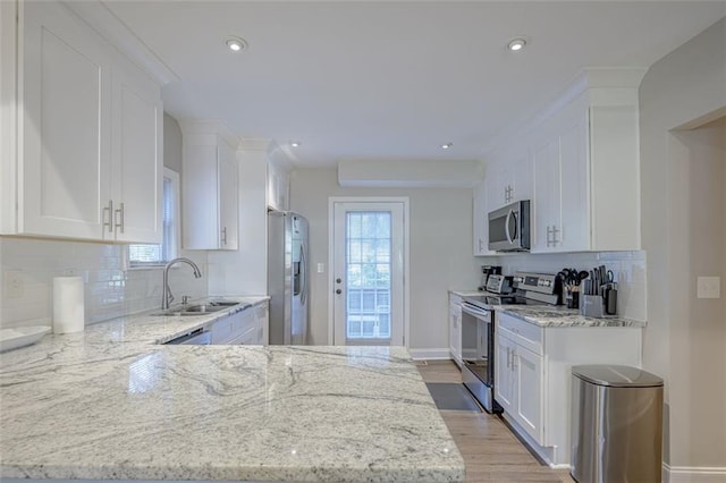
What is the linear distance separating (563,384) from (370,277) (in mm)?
2781

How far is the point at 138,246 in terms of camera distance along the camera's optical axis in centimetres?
269

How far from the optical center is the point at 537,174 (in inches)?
120

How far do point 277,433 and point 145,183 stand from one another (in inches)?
70.5

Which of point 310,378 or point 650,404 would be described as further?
point 650,404

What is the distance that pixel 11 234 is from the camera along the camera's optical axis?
139cm

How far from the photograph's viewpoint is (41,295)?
1.84 m

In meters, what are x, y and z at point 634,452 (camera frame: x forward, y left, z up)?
(2.02, -1.41, -1.09)

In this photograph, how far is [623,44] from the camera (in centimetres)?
199

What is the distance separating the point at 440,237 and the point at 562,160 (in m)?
2.28

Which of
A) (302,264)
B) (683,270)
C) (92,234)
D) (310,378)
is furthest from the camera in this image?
(302,264)

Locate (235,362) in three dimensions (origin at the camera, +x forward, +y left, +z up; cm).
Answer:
(136, 45, -42)

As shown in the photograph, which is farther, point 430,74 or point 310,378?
point 430,74

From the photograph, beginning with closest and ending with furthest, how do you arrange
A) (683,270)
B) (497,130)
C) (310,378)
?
(310,378), (683,270), (497,130)

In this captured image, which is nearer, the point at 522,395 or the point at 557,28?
the point at 557,28

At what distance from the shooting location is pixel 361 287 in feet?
16.0

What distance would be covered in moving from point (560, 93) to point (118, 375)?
281 cm

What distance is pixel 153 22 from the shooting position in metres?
1.77

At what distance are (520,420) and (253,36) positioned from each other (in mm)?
2859

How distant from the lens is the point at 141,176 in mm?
2078

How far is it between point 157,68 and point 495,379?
3.18 metres

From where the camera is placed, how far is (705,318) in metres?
2.13

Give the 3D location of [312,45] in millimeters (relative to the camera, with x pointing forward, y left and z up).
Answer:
(1970, 255, 989)
